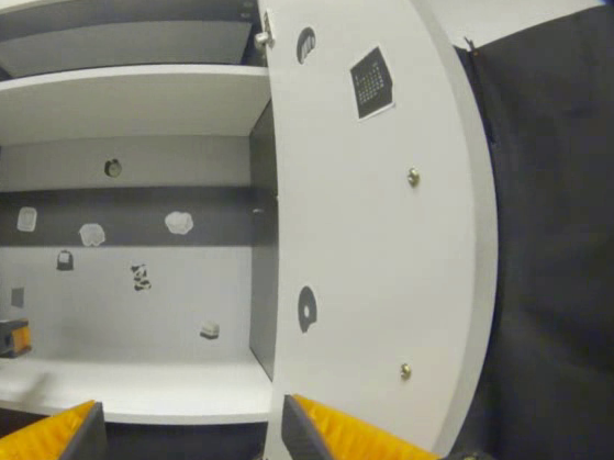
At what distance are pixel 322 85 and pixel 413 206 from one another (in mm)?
149

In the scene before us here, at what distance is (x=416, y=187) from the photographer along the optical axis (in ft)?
0.54

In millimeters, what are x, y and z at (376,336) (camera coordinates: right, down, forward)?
(42, 65, 189)

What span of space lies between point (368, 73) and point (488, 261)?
0.14 meters

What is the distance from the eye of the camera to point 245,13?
46.4cm

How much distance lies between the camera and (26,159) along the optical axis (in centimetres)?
50.0

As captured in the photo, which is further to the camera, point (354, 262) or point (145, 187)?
point (145, 187)

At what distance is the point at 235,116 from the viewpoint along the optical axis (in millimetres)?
538

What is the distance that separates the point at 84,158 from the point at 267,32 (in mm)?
420

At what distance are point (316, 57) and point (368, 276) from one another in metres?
0.20

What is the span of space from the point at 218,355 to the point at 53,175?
0.50 metres

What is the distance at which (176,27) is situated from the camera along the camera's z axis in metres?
0.48

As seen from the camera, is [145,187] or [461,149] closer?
[461,149]

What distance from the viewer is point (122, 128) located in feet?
1.73

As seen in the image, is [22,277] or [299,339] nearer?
[299,339]

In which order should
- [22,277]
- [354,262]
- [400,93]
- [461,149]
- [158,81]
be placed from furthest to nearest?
[22,277] → [158,81] → [354,262] → [400,93] → [461,149]

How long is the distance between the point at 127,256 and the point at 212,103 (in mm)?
338

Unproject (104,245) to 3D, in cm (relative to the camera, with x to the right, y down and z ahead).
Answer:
(-35.6, 2.8, 55.1)

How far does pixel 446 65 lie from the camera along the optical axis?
0.458 ft

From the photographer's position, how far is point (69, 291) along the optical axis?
522mm

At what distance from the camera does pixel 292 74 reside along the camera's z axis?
1.043 feet

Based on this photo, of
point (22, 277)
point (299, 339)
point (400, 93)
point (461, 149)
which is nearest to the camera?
point (461, 149)

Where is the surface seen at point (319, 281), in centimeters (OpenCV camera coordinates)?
(1.0, 4.5, 27.3)
